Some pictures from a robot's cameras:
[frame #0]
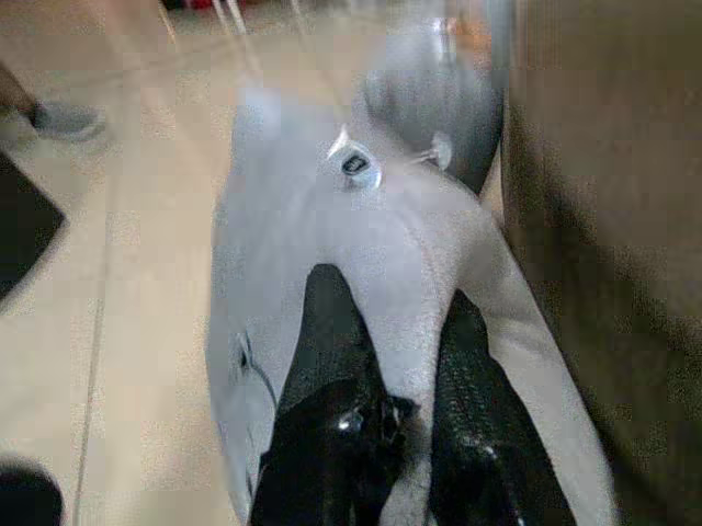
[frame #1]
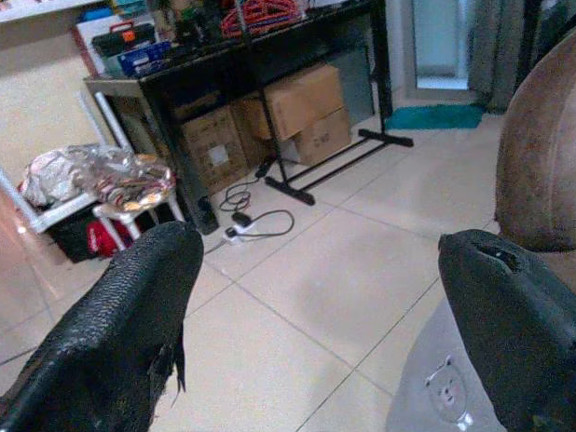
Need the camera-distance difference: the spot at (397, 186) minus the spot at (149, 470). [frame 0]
-47.2 centimetres
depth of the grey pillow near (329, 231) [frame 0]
10.7 centimetres
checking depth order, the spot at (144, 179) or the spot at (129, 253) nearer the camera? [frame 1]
The spot at (129, 253)
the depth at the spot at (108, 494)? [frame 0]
56.5 centimetres
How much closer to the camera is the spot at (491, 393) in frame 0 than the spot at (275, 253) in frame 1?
143.3 centimetres
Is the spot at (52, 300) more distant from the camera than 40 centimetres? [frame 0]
Yes
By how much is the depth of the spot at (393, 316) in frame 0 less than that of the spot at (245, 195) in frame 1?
187.6 centimetres
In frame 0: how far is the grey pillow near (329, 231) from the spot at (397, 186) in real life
2.0 centimetres
